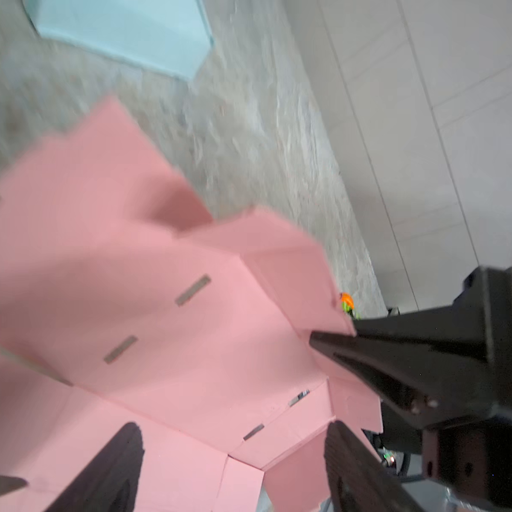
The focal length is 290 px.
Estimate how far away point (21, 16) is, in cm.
19.5
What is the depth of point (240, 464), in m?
0.234
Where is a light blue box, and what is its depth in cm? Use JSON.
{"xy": [157, 34], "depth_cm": 24.5}
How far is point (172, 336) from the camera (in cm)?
14.6
